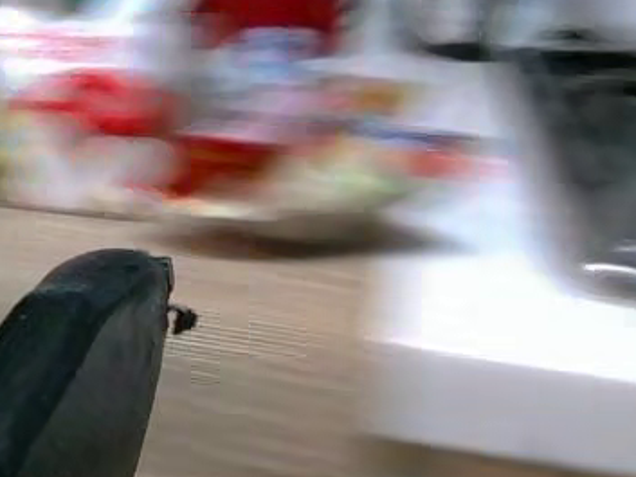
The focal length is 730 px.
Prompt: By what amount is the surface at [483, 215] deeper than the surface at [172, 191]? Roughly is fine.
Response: 77 mm.

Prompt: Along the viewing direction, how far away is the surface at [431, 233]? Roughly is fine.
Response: 304 mm.

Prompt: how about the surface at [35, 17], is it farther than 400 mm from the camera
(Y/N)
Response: N.

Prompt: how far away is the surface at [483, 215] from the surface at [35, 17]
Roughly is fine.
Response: 199 mm.

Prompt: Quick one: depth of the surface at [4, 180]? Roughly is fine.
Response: 275 mm.

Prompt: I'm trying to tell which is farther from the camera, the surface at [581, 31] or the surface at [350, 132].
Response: The surface at [581, 31].

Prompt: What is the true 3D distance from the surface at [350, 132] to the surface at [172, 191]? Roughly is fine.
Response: 66 mm.

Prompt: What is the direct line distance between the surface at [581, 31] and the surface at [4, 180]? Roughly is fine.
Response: 413 mm.

